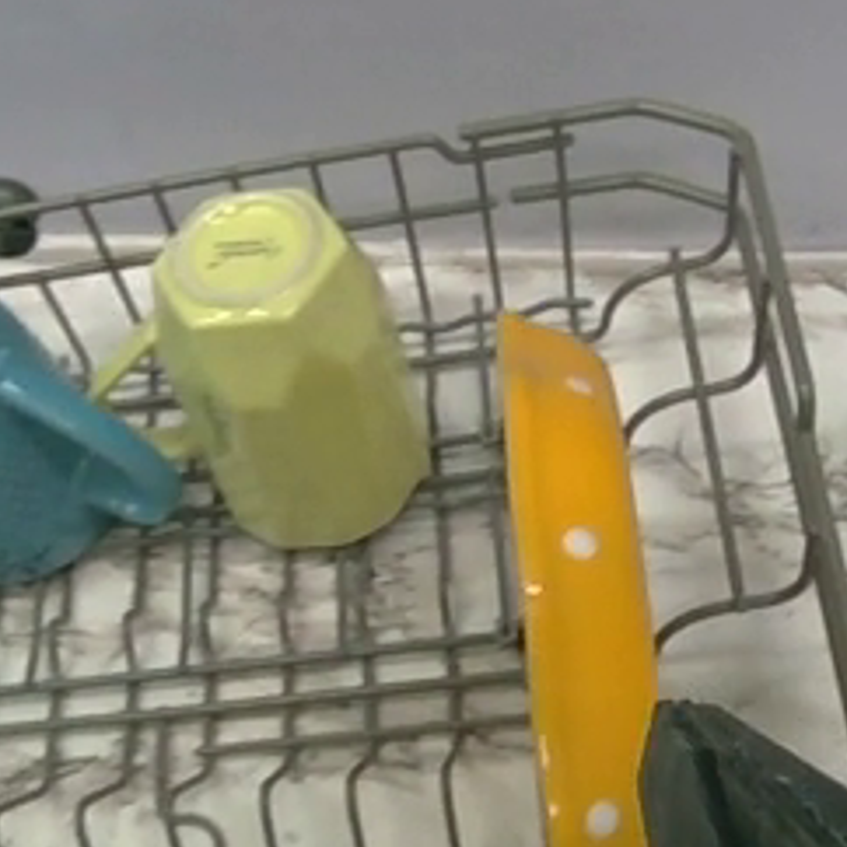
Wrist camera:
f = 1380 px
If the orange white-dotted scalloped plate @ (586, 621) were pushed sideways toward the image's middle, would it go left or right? Left.
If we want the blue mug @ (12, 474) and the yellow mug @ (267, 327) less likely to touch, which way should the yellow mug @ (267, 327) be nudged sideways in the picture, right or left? Right.
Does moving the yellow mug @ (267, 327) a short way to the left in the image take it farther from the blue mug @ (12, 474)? No.
